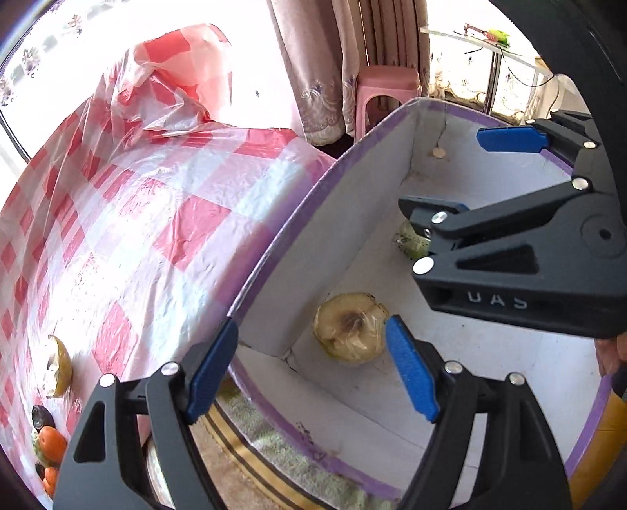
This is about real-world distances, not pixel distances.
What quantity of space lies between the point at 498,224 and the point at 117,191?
0.38 metres

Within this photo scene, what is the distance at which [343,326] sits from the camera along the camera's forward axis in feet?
0.60

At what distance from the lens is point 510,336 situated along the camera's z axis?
171mm

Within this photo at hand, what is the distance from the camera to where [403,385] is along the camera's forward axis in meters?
0.18

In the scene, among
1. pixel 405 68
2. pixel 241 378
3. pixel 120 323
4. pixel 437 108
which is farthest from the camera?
pixel 405 68

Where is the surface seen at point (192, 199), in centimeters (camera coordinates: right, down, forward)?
(-9.9, -4.9, 17.7)

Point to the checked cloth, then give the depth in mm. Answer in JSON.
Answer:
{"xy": [157, 220], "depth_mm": 176}

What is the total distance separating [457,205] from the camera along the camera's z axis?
9.7cm

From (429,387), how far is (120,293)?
0.21 meters

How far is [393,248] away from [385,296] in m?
0.05

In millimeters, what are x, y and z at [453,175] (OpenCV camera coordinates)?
(181, -106, 258)

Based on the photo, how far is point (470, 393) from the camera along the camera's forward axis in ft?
0.18

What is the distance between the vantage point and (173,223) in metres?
0.17

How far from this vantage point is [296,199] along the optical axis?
159mm

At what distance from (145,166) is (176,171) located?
89 millimetres

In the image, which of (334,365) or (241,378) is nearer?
(241,378)

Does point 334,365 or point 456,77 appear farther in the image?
point 456,77

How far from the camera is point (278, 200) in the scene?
0.511 feet
